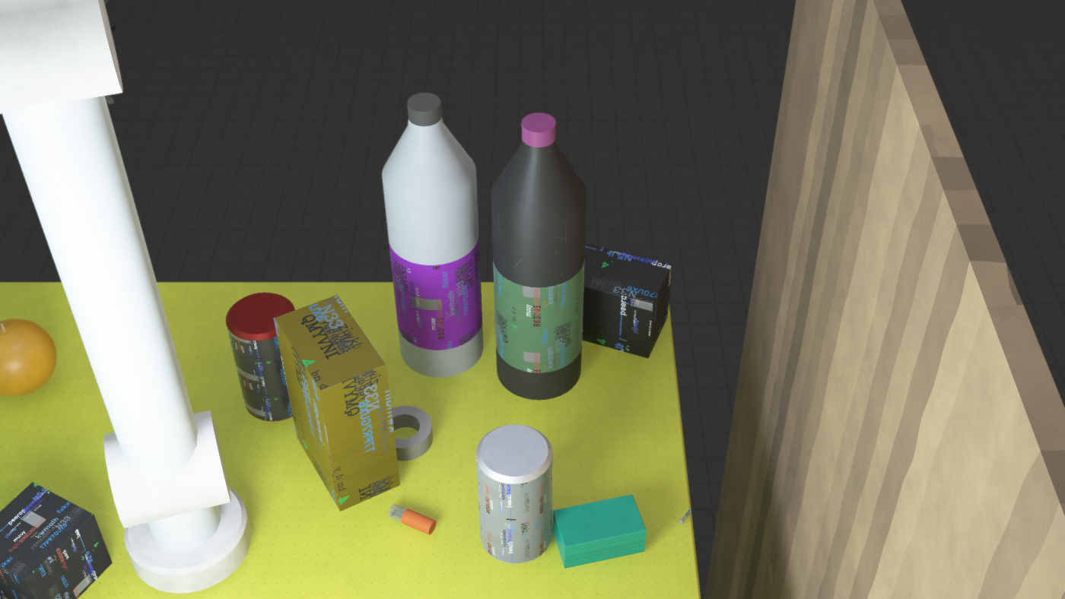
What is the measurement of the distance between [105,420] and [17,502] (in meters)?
0.177

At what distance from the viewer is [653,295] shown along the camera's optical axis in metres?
1.306

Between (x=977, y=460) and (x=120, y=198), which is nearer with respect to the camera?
(x=977, y=460)

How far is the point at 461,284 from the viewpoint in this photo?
1.256 metres

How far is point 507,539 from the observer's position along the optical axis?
1133 mm

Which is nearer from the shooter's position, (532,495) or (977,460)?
(977,460)

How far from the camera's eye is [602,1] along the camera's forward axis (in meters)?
3.363

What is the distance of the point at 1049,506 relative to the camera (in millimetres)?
609

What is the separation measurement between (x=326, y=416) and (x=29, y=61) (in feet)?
1.471

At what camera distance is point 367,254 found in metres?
2.626

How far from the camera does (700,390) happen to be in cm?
234.5

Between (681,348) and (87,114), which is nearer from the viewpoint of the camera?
(87,114)

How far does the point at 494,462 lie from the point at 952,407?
0.445 metres

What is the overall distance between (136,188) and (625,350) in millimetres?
1750

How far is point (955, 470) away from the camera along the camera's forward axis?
746 millimetres

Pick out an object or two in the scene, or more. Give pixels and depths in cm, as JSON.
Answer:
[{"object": "box", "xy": [339, 400], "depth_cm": 111.2}]

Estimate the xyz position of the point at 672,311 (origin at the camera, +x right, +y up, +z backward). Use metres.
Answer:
(0.271, -0.023, -2.499)

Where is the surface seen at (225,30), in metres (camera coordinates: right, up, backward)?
(-0.779, 0.684, -3.265)
